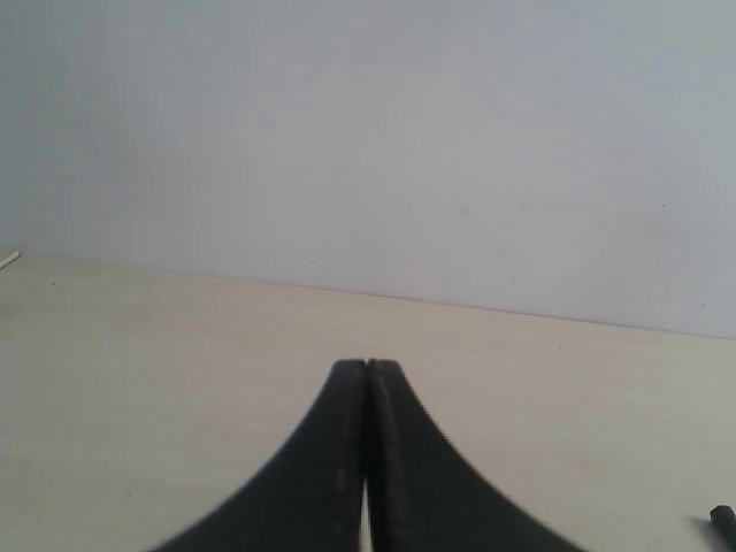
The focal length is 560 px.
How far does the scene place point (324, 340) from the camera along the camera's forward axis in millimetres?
587

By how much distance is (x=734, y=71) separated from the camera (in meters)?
0.591

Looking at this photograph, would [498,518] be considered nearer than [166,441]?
Yes

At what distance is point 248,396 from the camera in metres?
0.485

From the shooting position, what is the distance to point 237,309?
626 millimetres

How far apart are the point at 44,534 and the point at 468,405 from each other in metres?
0.335

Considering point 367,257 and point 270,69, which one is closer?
point 270,69

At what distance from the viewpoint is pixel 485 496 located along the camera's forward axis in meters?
0.071

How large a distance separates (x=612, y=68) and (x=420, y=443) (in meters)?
0.603

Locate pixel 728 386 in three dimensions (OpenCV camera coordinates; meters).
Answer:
(0.387, 0.146, 0.611)

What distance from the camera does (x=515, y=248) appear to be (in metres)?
0.679

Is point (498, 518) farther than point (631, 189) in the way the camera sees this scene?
No

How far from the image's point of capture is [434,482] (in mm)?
73

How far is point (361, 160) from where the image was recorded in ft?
2.075

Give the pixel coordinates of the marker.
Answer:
(723, 519)

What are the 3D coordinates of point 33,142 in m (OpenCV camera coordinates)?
(-0.365, -0.119, 0.629)

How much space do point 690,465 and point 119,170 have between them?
0.633 m

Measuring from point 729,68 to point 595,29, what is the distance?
0.494 feet
